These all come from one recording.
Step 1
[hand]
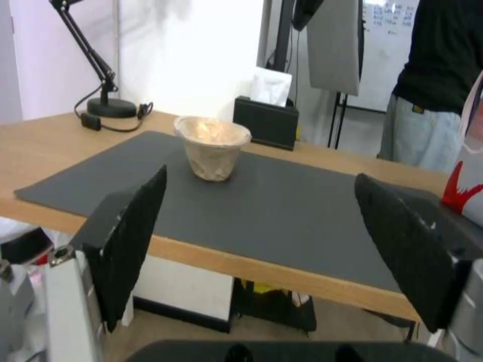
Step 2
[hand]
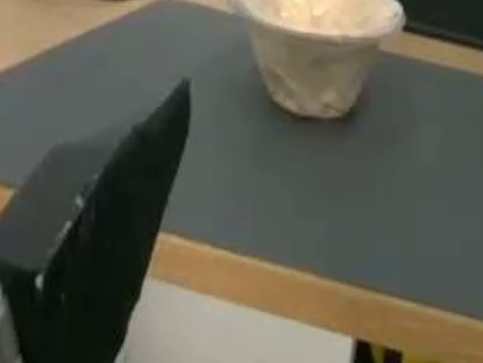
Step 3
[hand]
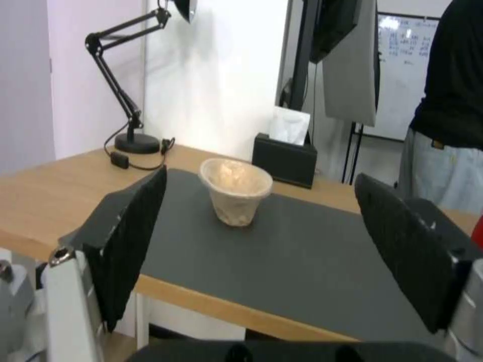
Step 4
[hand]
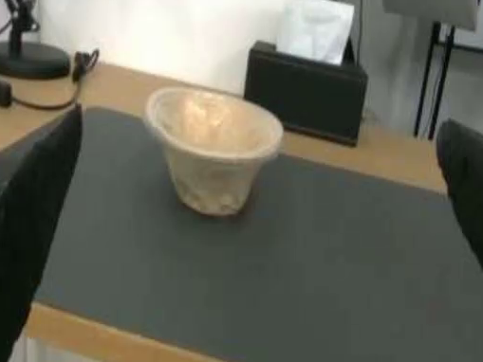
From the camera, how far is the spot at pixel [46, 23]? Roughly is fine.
approx. 98cm
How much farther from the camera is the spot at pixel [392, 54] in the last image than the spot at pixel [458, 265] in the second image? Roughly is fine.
271cm
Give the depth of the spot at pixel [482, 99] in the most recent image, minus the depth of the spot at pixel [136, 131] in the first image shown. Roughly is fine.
219cm
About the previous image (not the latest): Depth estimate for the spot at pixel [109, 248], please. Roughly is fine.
approx. 8cm
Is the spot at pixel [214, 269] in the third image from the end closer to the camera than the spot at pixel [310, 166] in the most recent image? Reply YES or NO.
YES
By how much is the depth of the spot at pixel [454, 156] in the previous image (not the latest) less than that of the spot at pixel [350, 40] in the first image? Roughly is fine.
56cm
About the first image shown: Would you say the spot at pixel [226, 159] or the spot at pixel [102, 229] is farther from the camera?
the spot at pixel [226, 159]
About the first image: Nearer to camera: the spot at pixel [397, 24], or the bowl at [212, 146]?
the bowl at [212, 146]
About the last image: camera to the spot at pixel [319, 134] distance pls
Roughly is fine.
approx. 78cm
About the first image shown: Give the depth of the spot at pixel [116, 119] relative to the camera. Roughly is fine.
approx. 75cm
